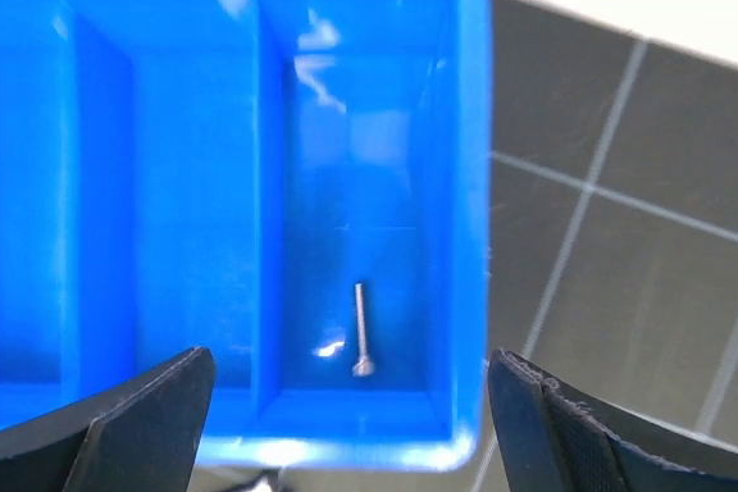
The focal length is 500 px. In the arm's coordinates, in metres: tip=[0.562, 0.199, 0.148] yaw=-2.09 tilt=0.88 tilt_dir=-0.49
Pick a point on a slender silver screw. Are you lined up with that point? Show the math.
Slender silver screw: pixel (364, 367)
Where the gripper would land if it went straight down: (359, 334)
Gap right in the image ~ 0.002 m
Gap up in the image ~ -0.018 m
Image right, in the arm's axes = (cos(yaw), sin(yaw)) = (cos(-2.09), sin(-2.09)) = (-0.496, -0.868)
Image up, in the arm's axes = (-sin(yaw), cos(yaw)) = (0.868, -0.496)
Move = gap right * image right + gap up * image up = 0.002 * (-0.496, -0.868) + (-0.018) * (0.868, -0.496) = (-0.017, 0.007) m
Goal = tip + move = (0.562, 0.199) + (-0.017, 0.007) = (0.545, 0.206) m
Distance to move = sqrt((-0.017)**2 + 0.007**2) = 0.018 m
Lined up (within 0.02 m)? 0.018 < 0.02, so yes
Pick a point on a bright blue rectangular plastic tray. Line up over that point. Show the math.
Bright blue rectangular plastic tray: pixel (182, 171)
Where the gripper would land if it went straight down: (359, 334)
Gap right in the image ~ -0.094 m
Gap up in the image ~ 0.087 m
Image right, in the arm's axes = (cos(yaw), sin(yaw)) = (cos(-2.09), sin(-2.09)) = (-0.496, -0.868)
Image up, in the arm's axes = (-sin(yaw), cos(yaw)) = (0.868, -0.496)
Move = gap right * image right + gap up * image up = -0.094 * (-0.496, -0.868) + 0.087 * (0.868, -0.496) = (0.122, 0.038) m
Goal = tip + move = (0.562, 0.199) + (0.122, 0.038) = (0.684, 0.237) m
Distance to move = sqrt(0.122**2 + 0.038**2) = 0.128 m
Lined up before the move (within 0.02 m)? 0.128 >= 0.02, so no
